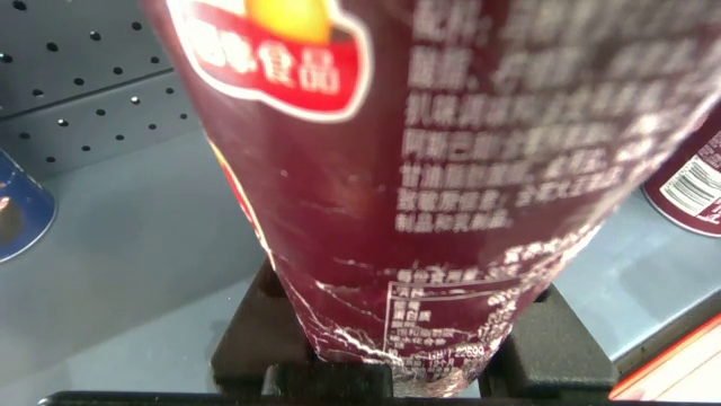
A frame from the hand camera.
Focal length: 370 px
Query: closest to cam between point (189, 195) and point (167, 273)?
Result: point (167, 273)
Query: closest to cam between point (185, 327) and point (44, 182)?
Result: point (185, 327)
Query: Give me the range from the camera to point (101, 257). Use centimetres.
Result: 22.7
Query: From where this photo was taken, how far away is point (178, 210) (centimetres)?
Result: 24.9
Query: In this picture, how far from the camera is point (32, 191) (centimetres)?
Result: 23.1
